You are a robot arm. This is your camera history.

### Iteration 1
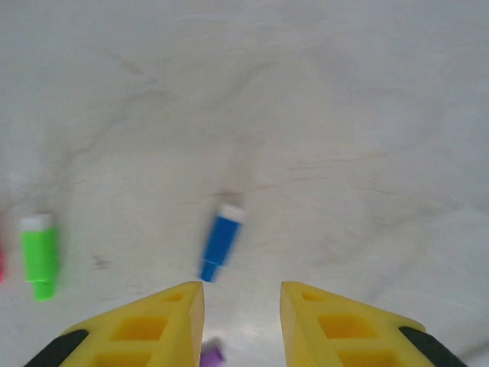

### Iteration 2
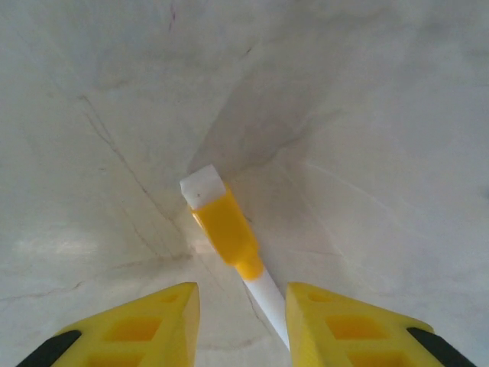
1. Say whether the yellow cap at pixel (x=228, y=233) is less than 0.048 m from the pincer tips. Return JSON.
{"estimate": true}
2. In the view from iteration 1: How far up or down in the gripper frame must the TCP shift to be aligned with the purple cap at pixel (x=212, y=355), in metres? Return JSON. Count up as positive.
{"up_m": -0.084}
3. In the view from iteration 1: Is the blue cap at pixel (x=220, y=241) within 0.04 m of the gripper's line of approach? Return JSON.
{"estimate": true}
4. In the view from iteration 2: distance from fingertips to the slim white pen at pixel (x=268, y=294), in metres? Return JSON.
{"estimate_m": 0.021}
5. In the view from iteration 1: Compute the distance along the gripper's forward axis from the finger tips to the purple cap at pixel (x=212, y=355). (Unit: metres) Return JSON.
{"estimate_m": 0.038}
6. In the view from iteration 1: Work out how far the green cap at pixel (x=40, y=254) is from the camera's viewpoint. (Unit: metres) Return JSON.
{"estimate_m": 0.142}
